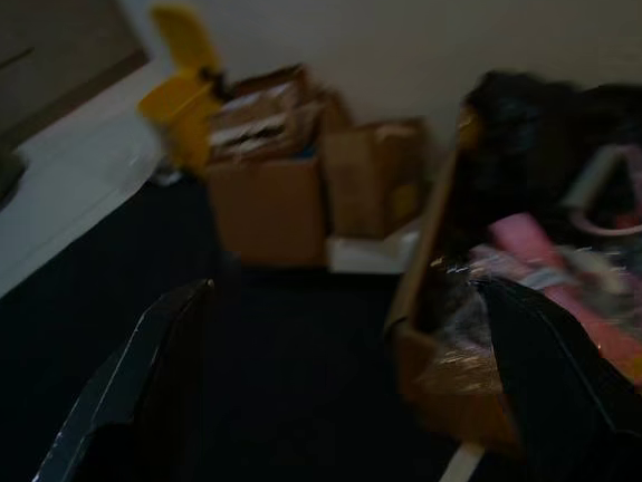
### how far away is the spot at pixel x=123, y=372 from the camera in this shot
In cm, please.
7.3 cm

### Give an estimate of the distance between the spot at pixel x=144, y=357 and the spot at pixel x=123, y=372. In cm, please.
0.4 cm

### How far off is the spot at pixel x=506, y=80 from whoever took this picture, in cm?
67.6 cm

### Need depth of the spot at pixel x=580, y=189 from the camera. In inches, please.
23.8 in

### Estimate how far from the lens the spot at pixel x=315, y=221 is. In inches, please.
38.3 in

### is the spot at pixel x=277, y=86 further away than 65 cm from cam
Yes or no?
Yes

